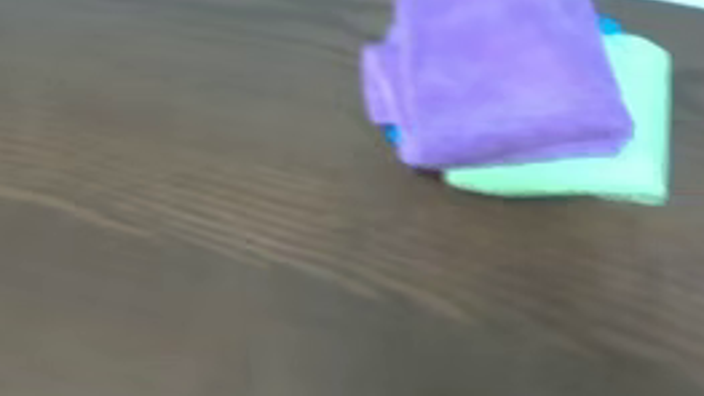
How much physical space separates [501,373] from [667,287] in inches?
4.99

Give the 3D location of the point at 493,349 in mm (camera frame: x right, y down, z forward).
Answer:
(86, 92, 528)

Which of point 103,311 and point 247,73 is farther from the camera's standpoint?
point 247,73

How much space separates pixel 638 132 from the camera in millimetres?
580

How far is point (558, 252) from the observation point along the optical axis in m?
0.572

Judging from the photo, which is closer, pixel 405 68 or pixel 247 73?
pixel 405 68

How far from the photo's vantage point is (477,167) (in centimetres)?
57.6

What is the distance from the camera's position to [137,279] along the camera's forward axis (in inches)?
22.12

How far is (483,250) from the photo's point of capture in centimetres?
57.4

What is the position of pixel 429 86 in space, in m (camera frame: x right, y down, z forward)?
(0.050, -0.072, 0.572)

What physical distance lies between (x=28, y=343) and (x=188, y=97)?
0.741 feet

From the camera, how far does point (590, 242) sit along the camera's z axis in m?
0.578

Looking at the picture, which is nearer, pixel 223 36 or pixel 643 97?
pixel 643 97

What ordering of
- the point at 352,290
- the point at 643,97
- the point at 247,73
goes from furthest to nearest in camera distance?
1. the point at 247,73
2. the point at 643,97
3. the point at 352,290

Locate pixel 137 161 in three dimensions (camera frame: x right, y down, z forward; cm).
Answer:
(-15.4, -2.6, 62.5)

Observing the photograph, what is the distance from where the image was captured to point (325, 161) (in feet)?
2.048

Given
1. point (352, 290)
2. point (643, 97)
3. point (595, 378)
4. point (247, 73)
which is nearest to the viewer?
point (595, 378)

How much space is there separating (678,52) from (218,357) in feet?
1.422

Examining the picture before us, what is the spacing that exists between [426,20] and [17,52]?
33.8cm

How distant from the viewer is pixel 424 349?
528 millimetres

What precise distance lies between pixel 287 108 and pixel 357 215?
11.5 cm

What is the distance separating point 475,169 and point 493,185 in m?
0.016

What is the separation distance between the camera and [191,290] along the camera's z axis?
1.823 feet
